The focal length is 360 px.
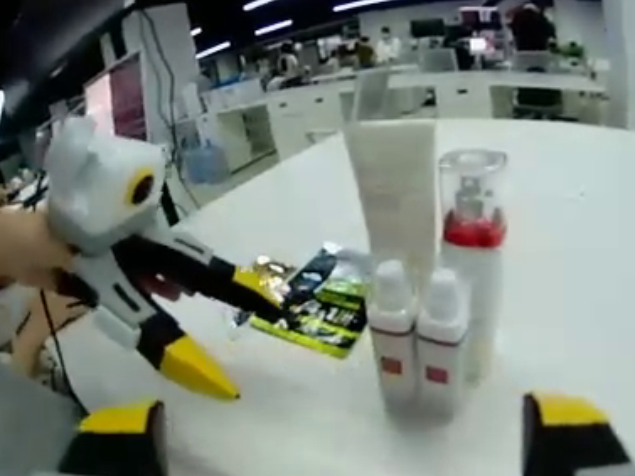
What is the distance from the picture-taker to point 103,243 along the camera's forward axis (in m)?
0.20

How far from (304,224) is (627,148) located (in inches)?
30.33

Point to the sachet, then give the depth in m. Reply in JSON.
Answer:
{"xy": [315, 295], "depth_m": 0.375}

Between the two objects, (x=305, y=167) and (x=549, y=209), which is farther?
(x=305, y=167)

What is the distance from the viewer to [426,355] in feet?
0.62

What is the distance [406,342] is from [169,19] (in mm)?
5491

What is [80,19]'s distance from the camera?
1.588 ft

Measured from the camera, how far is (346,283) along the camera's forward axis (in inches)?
15.03

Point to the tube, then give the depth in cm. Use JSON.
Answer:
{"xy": [394, 204], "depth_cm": 21.5}

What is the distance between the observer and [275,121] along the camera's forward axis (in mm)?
3045

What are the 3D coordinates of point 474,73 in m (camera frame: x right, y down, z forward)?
(1.368, -1.487, 2.679)

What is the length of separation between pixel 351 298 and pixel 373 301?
0.16m

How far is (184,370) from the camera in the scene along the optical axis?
182 millimetres

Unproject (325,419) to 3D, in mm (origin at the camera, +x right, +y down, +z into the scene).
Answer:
(4, 135, 238)

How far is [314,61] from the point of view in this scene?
198.84 inches

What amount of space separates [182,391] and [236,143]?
3755 mm

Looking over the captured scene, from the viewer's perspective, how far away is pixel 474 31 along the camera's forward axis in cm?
392.5

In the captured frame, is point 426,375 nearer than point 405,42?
Yes

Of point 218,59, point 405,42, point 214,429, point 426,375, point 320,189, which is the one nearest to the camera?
point 426,375
